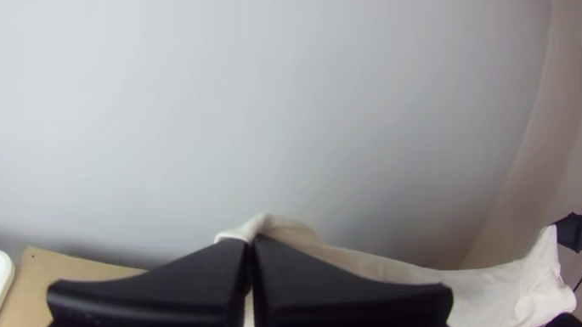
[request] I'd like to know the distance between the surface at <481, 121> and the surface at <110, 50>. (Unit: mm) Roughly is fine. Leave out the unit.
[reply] 968
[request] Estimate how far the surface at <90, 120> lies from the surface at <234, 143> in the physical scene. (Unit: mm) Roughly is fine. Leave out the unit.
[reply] 283
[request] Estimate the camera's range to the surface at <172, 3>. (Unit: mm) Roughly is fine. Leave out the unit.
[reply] 419
